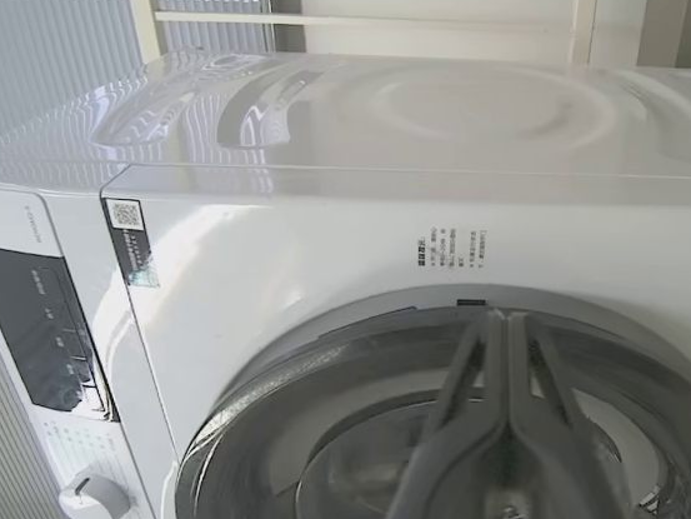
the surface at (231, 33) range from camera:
111.5 centimetres.
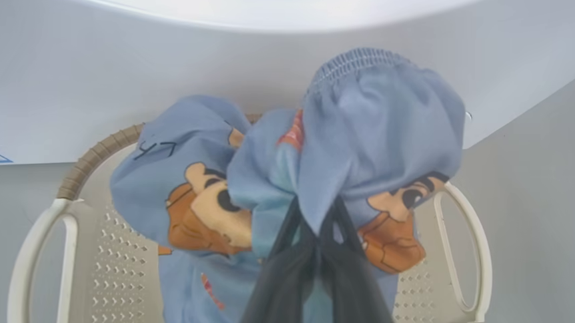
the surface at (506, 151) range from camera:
40.9 centimetres.
